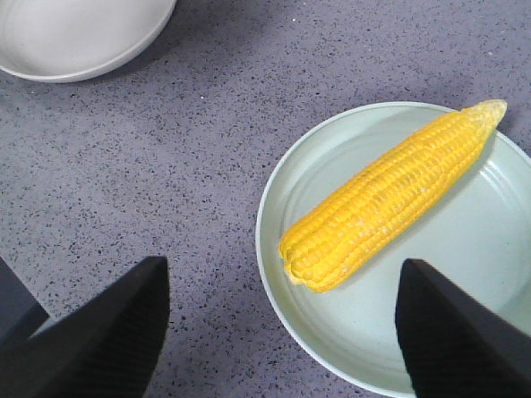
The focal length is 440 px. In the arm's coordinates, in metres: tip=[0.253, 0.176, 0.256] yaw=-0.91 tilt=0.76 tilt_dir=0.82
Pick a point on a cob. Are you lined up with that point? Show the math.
Cob: at (327, 246)
Going straight down, the gripper lands at: (321, 326)
Error right in the image ~ 0.006 m
Error up in the image ~ 0.041 m
Image right, in the arm's axes = (cos(yaw), sin(yaw)) = (cos(-0.91), sin(-0.91)) = (0.614, -0.790)
Image up, in the arm's axes = (-sin(yaw), cos(yaw)) = (0.790, 0.614)
Move = error right * image right + error up * image up = 0.006 * (0.614, -0.790) + 0.041 * (0.790, 0.614) = (0.036, 0.020) m
New position = tip + move = (0.253, 0.176) + (0.036, 0.020) = (0.289, 0.196) m
Length of the move = sqrt(0.036**2 + 0.020**2) = 0.041 m
Lined up (within 0.02 m)? 0.041 >= 0.02, so no
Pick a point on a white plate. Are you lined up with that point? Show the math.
White plate: at (496, 235)
Going straight down, the gripper lands at: (321, 326)
Error right in the image ~ 0.113 m
Error up in the image ~ 0.058 m
Image right, in the arm's axes = (cos(yaw), sin(yaw)) = (cos(-0.91), sin(-0.91)) = (0.614, -0.790)
Image up, in the arm's axes = (-sin(yaw), cos(yaw)) = (0.790, 0.614)
Move = error right * image right + error up * image up = 0.113 * (0.614, -0.790) + 0.058 * (0.790, 0.614) = (0.115, -0.054) m
New position = tip + move = (0.253, 0.176) + (0.115, -0.054) = (0.368, 0.122) m
Length of the move = sqrt(0.115**2 + (-0.054)**2) = 0.127 m
Lined up (within 0.02 m)? 0.127 >= 0.02, so no
